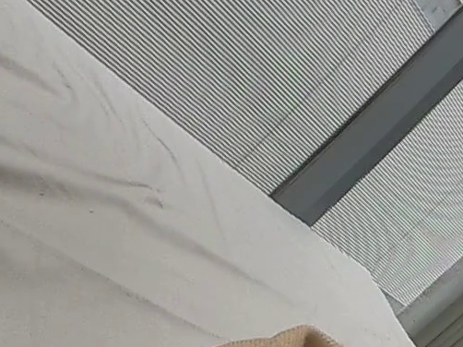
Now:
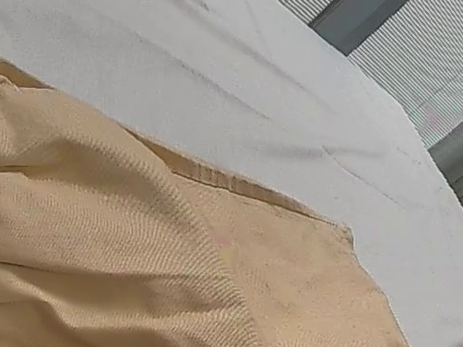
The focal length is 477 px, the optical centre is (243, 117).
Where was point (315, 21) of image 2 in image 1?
[285, 185]
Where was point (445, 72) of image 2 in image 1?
[415, 231]
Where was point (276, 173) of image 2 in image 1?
out of view
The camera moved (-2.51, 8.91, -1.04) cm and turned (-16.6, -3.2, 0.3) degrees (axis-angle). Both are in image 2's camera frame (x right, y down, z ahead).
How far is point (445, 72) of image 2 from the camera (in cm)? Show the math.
Same point in image 1: (415, 231)
Lens distortion: too large to triangulate
Estimated depth ≈ 164.3 cm
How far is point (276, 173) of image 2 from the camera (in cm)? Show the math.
Same point in image 1: out of view, so can't triangulate
Estimated depth ≈ 50.0 cm
